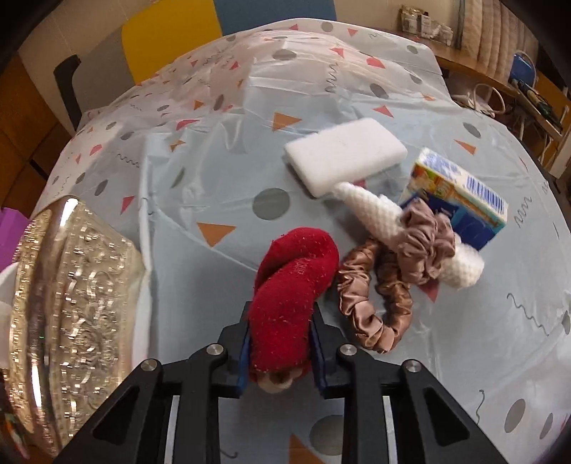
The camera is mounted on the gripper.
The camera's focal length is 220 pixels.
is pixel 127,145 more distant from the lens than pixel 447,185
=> yes
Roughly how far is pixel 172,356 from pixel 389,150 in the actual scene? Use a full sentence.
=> The distance of pixel 172,356 from pixel 389,150 is about 238 mm.
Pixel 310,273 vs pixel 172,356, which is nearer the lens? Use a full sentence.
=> Comparing pixel 310,273 with pixel 172,356, the nearer to the camera is pixel 310,273.
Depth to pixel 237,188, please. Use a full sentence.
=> From where the picture was taken, pixel 237,188 is about 187 mm away.
